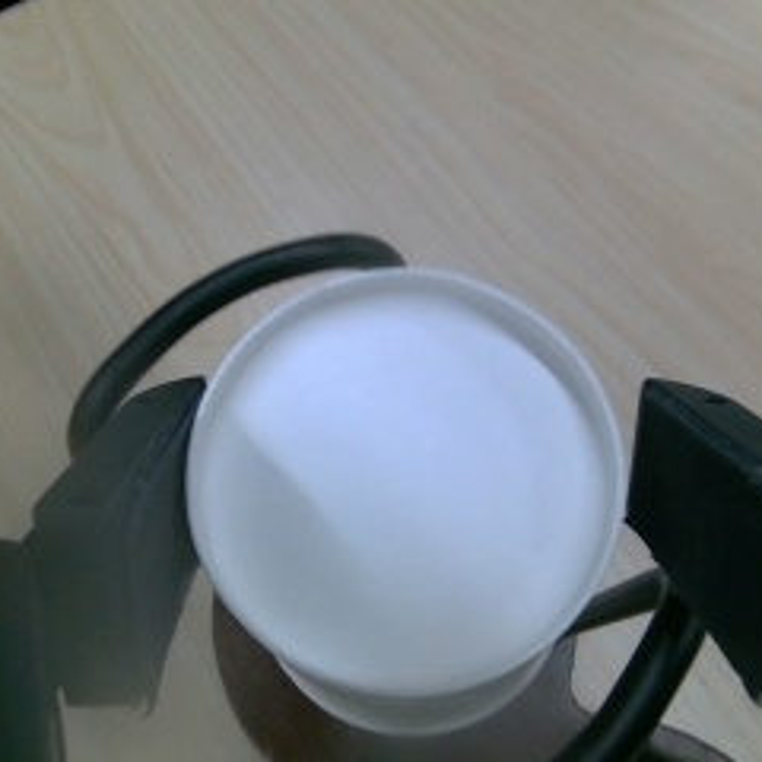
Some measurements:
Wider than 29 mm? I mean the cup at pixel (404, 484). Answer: Yes
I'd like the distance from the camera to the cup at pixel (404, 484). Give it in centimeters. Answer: 9.3 cm
